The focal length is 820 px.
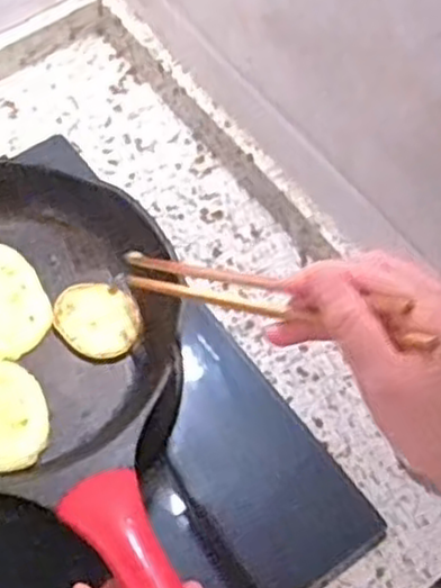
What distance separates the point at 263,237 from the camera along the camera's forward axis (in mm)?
738

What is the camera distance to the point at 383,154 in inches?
24.32

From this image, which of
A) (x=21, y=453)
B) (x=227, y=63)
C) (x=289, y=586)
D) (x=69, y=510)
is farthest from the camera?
(x=227, y=63)

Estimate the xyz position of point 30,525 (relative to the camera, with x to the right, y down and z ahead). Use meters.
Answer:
(-0.136, 0.167, 0.570)

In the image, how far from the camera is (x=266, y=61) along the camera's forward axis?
66.5cm

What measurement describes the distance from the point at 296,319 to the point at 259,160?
322mm

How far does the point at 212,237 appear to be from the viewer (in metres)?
0.73

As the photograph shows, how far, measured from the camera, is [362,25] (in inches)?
22.44

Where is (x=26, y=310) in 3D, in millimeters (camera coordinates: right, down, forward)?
(-139, 12, 575)

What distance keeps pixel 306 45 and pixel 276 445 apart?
29.9 centimetres

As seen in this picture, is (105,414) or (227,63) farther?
(227,63)

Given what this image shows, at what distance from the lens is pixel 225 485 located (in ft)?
2.04

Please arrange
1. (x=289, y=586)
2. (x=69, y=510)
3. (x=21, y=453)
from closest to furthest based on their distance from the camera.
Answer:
1. (x=69, y=510)
2. (x=21, y=453)
3. (x=289, y=586)

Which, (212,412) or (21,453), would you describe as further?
(212,412)

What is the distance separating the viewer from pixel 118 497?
0.49 metres

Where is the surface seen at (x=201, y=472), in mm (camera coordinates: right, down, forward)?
(-14, 138, 623)

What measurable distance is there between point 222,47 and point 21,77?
216mm

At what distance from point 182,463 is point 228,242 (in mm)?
211

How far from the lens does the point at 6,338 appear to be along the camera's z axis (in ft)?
1.85

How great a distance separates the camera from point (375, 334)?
1.266 ft

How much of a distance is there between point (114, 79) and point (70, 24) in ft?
0.21

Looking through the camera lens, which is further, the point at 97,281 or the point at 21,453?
the point at 97,281

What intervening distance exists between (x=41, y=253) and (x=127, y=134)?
0.692 feet
